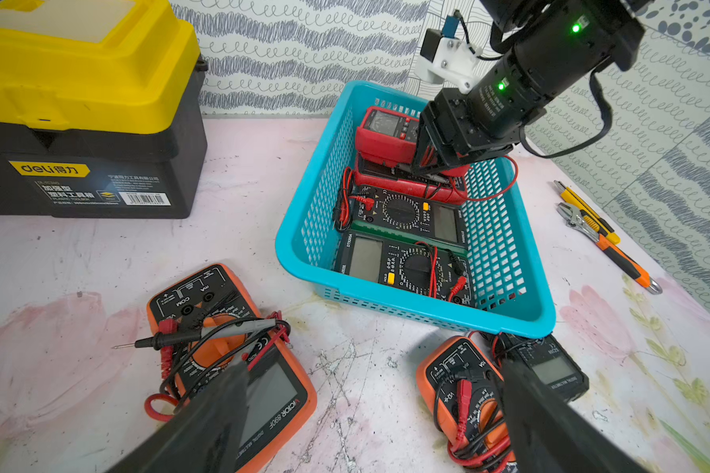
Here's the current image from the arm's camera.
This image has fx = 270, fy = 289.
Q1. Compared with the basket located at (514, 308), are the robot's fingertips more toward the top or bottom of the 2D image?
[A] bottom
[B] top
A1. [A] bottom

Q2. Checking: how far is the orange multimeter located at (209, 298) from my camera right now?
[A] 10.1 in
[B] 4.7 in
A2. [A] 10.1 in

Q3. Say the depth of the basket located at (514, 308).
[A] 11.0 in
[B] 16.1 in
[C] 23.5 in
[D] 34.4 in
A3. [A] 11.0 in

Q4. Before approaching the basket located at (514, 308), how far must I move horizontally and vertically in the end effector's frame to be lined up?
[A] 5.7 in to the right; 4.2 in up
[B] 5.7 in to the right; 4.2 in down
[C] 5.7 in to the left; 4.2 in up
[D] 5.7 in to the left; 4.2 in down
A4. [B] 5.7 in to the right; 4.2 in down

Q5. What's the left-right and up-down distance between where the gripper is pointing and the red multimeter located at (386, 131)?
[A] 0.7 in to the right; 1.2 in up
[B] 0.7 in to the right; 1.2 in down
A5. [A] 0.7 in to the right; 1.2 in up

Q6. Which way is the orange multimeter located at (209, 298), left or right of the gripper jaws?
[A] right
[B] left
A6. [B] left

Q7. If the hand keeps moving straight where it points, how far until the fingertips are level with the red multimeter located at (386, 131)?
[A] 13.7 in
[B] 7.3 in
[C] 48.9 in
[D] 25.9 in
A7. [A] 13.7 in

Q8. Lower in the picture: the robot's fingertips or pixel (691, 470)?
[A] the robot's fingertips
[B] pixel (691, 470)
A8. [B] pixel (691, 470)

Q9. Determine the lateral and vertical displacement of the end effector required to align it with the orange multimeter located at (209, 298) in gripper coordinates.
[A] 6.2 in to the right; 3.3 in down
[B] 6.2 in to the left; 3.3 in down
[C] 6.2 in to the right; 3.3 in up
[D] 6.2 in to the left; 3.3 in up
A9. [B] 6.2 in to the left; 3.3 in down

